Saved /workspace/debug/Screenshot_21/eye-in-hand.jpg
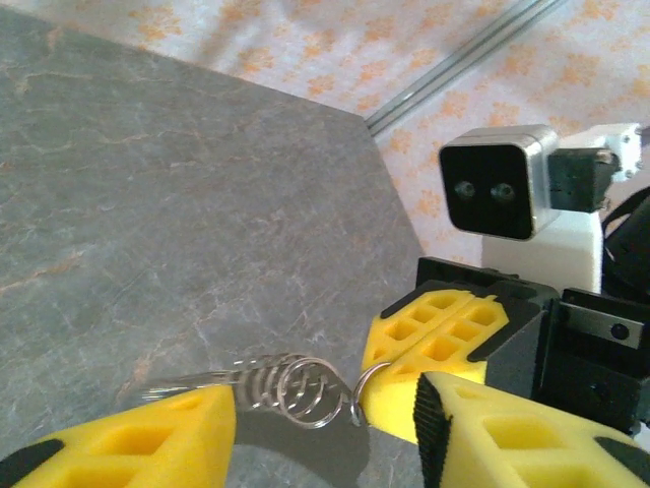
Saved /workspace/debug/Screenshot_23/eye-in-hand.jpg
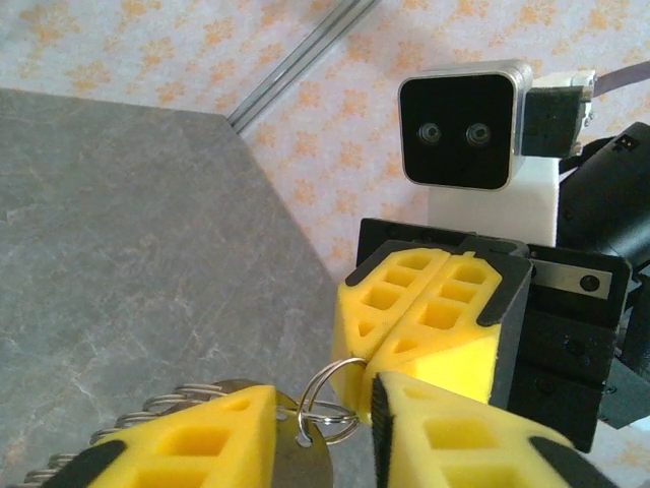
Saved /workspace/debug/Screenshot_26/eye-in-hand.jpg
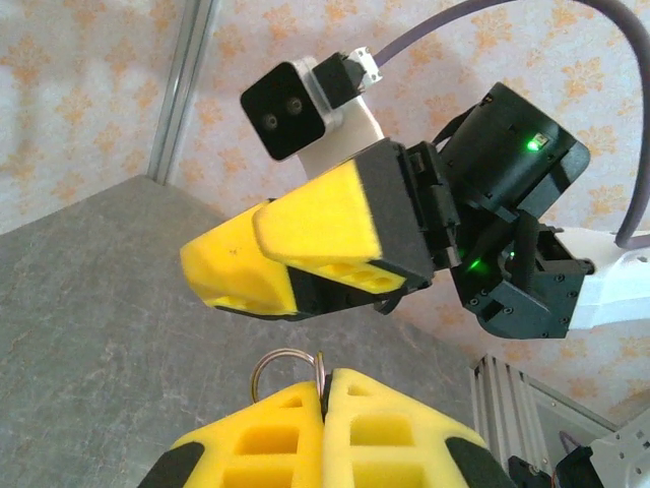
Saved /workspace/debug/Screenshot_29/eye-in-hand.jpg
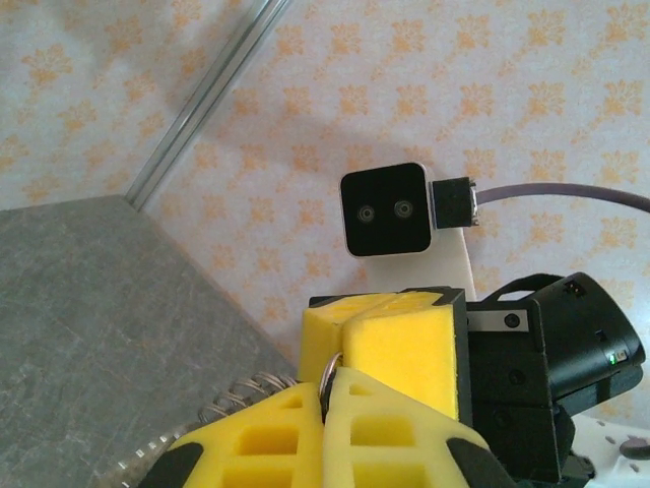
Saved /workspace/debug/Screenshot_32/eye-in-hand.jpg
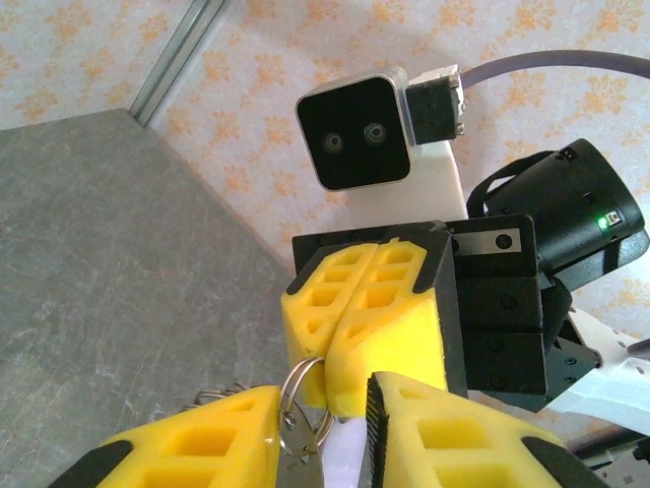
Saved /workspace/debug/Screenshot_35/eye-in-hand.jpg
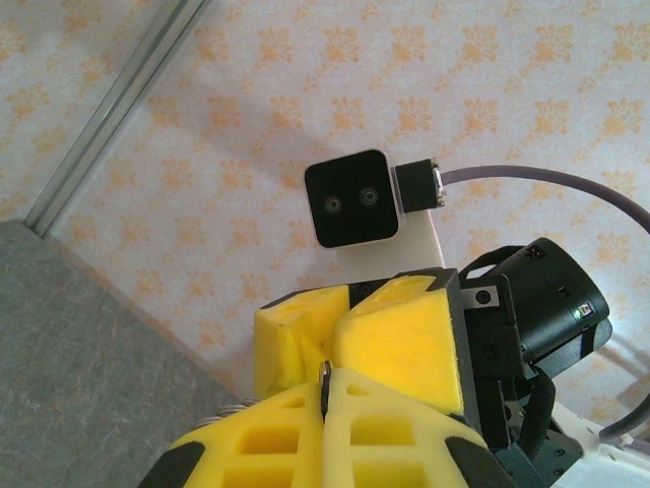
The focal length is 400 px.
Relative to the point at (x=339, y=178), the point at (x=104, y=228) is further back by 48.2 centimetres.
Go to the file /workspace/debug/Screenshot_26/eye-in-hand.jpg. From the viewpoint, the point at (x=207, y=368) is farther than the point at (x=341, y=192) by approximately 35.8 centimetres.
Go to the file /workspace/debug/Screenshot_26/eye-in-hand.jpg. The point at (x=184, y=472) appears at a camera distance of 5.6 centimetres.
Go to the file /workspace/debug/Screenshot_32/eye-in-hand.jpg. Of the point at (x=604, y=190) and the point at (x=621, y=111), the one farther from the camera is the point at (x=621, y=111).
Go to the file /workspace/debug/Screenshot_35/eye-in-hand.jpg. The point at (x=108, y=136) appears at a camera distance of 60.9 centimetres.
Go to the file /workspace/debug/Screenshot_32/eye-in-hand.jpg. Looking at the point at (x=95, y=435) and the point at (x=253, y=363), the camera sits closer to the point at (x=95, y=435).
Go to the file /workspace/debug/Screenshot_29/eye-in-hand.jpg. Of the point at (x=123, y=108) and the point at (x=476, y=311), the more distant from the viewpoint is the point at (x=123, y=108).
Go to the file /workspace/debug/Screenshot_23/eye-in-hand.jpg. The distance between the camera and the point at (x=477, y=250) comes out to 13.9 centimetres.
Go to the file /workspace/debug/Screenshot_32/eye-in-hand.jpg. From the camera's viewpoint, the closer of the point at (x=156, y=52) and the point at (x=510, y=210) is the point at (x=510, y=210).
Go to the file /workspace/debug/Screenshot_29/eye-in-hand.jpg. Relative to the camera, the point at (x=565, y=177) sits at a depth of 58.6 centimetres.
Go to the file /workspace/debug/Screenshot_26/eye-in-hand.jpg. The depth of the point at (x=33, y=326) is 43.2 centimetres.
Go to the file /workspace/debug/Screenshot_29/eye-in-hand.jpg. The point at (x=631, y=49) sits 53.1 centimetres from the camera.
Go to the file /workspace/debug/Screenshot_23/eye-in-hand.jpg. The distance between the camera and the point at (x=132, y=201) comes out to 49.7 centimetres.
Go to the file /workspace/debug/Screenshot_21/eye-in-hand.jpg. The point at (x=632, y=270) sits 19.4 centimetres from the camera.
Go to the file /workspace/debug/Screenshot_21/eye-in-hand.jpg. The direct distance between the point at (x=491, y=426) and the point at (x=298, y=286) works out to 40.8 centimetres.
